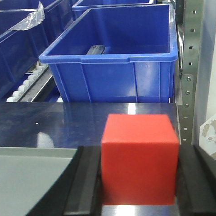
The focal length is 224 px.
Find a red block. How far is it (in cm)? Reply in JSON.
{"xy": [139, 157], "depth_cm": 9.4}
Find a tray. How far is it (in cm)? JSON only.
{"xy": [30, 178], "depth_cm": 38.2}
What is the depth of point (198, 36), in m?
0.626
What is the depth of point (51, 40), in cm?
102.5
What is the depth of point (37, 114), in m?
0.574
